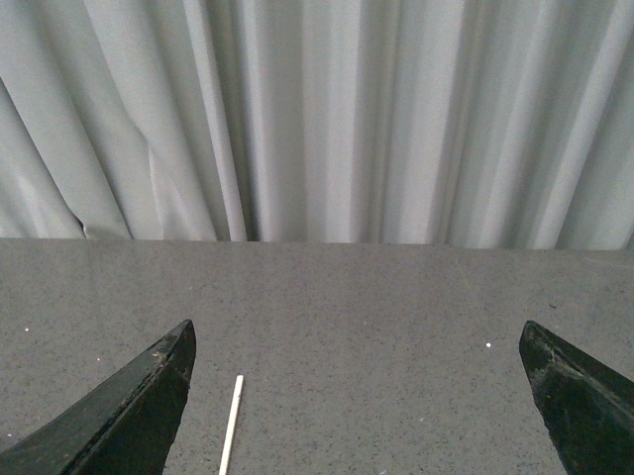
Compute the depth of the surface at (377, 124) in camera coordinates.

approx. 62 centimetres

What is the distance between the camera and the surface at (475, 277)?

approx. 60 centimetres

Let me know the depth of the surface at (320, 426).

approx. 39 centimetres

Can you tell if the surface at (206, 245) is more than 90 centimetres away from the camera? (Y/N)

N

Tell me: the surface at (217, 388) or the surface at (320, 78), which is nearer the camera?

the surface at (217, 388)

